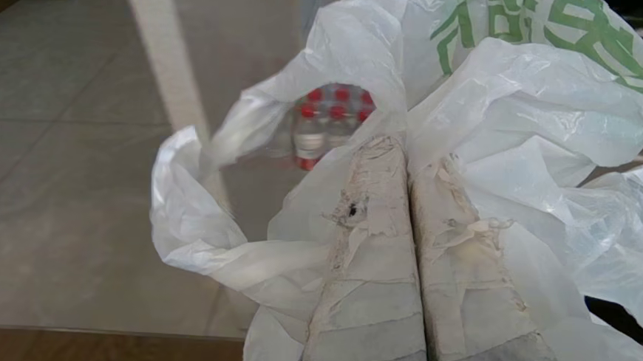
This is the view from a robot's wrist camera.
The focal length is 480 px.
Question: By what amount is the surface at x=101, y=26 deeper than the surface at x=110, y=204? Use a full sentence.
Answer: The depth offset of the surface at x=101, y=26 relative to the surface at x=110, y=204 is 2.3 ft.

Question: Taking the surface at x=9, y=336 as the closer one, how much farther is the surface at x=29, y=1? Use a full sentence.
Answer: The surface at x=29, y=1 is more remote from the camera than the surface at x=9, y=336 by 3.8 ft.

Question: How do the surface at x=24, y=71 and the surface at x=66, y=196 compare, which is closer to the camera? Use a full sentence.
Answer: From the camera's viewpoint, the closer of the surface at x=24, y=71 and the surface at x=66, y=196 is the surface at x=66, y=196.

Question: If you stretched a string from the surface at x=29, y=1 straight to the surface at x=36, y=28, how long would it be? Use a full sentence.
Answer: Measured in 3D, the distance from the surface at x=29, y=1 to the surface at x=36, y=28 is 1.0 ft.

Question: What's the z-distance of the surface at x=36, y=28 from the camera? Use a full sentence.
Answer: From where the picture was taken, the surface at x=36, y=28 is about 6.0 ft away.

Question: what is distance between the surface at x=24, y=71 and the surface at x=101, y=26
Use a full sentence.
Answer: The Euclidean distance from the surface at x=24, y=71 to the surface at x=101, y=26 measures 1.2 ft.

